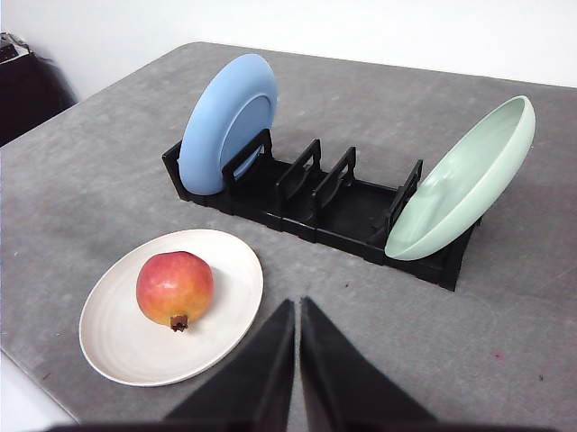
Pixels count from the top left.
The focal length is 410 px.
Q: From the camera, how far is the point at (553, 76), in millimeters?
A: About 683 millimeters
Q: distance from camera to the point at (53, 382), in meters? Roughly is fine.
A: About 0.42 meters
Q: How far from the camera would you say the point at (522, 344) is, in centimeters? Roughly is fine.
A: About 38 centimeters
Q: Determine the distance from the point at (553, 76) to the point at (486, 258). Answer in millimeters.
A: About 421 millimeters
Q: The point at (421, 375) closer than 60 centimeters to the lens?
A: Yes
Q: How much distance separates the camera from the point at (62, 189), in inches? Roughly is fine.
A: About 26 inches
